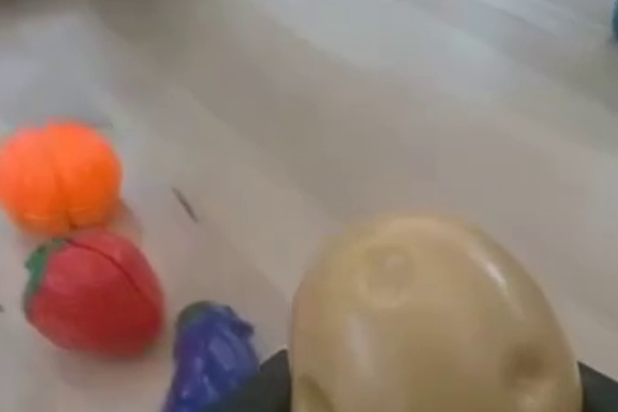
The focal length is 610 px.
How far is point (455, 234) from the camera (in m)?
0.087
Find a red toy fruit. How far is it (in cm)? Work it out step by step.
Pixel: (91, 294)
Edge pixels: (93, 231), (93, 353)
Size in pixels = 353 - 231 = 122 px
Real size: about 4.4 cm
Distance = focal length * real size / size in pixels = 610 * 4.4 / 122 = 22.0 cm
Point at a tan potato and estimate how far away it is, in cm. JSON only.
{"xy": [438, 386], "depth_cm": 7.4}
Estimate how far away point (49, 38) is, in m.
0.376
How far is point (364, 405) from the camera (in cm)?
7.4
